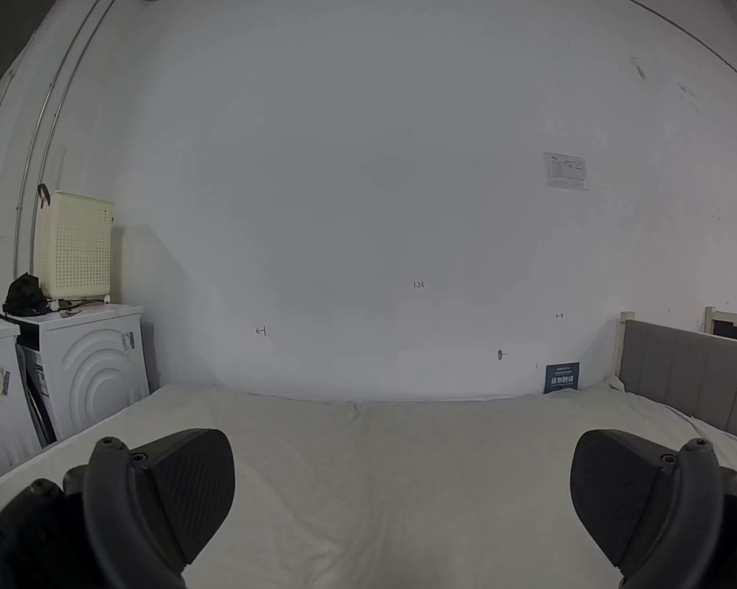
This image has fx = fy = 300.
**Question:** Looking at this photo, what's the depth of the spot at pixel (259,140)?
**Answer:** 1.173 meters, roughly.

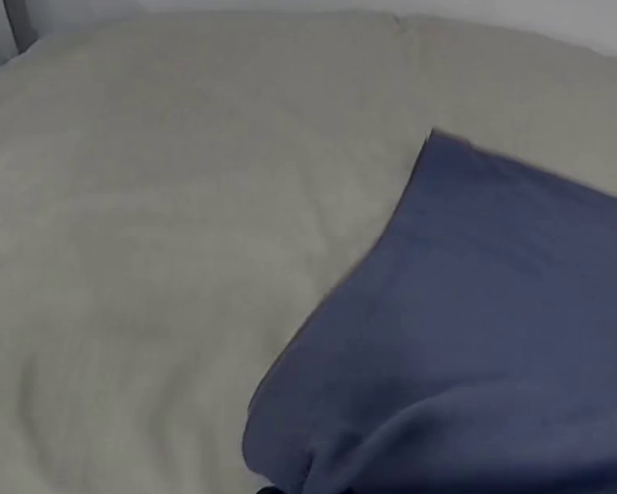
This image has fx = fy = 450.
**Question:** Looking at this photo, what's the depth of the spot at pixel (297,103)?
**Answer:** 0.536 meters, roughly.

